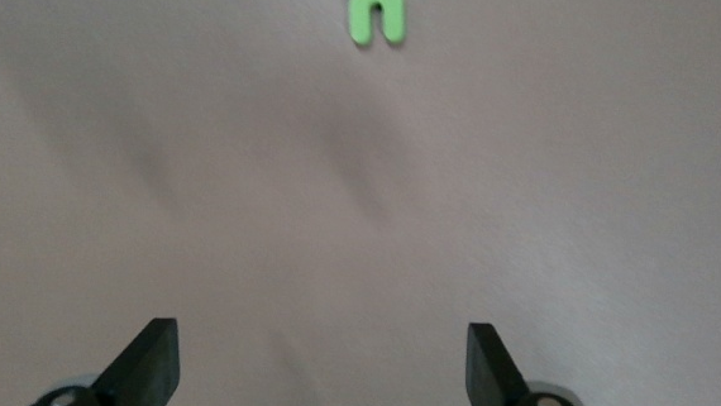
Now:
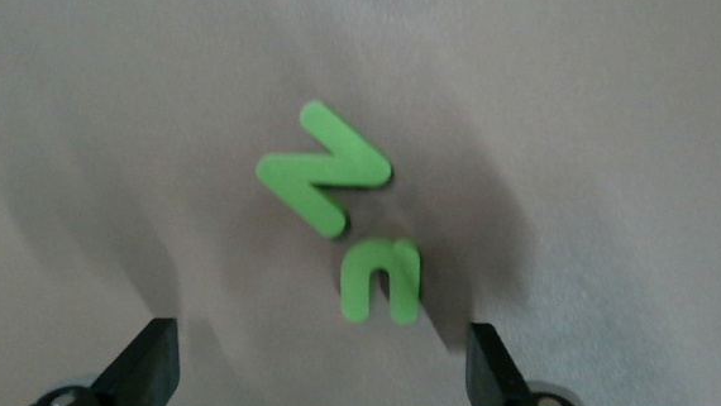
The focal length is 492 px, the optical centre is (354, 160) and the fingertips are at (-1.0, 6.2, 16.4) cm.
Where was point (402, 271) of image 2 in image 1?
[392, 2]
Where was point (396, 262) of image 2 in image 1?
out of view
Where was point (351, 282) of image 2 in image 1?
[356, 12]
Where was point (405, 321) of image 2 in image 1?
[395, 37]
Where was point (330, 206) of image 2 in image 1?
out of view
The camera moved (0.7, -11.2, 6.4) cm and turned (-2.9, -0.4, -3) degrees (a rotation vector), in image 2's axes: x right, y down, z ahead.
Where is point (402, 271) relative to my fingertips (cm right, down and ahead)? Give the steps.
Match in image 1: (392, 2)
Lens distortion: small
Without the rotation = (392, 2) rotated by (2.9, 0.4, 3) degrees = (405, -24)
Disparity in y = -24 - 271 = -295 px
Pixels from centre = -24 - 160 = -184 px
Depth = (focal length × move down - pixels from centre × move ahead) / disparity = (492 × (-11.2) - (-184) × 6.4) / (-295) = (-5510.4 - (-1177.6)) / (-295) = -4332.8 / (-295) = 14.7 cm
Right of the camera = (x - centre x) × depth / focal length = (402 - 354) × 14.7 / 492 = 1.4 cm
Down from the camera = (y - centre y) × depth / focal length = (271 - 160) × 14.7 / 492 = 3.3 cm
Offset = (right, down, depth) - fingertips = (1.4, 3.3, 14.7) - (-1.0, 6.2, 16.4) = (2.4, -2.9, -1.7) cm
Would the fingertips close on that exact spot? no
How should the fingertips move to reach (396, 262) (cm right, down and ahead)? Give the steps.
Match in image 1: out of view, so can't triangulate
Estimated depth ≈ 14.5 cm
Right of the camera = (x - centre x) × depth / focal length = (396 - 354) × 14.5 / 492 = 1.2 cm
Down from the camera = (y - centre y) × depth / focal length = (262 - 160) × 14.5 / 492 = 3.0 cm
Offset = (right, down, depth) - fingertips = (1.2, 3.0, 14.5) - (-1.0, 6.2, 16.4) = (2.2, -3.2, -1.9) cm
Would the fingertips close on that exact spot? no
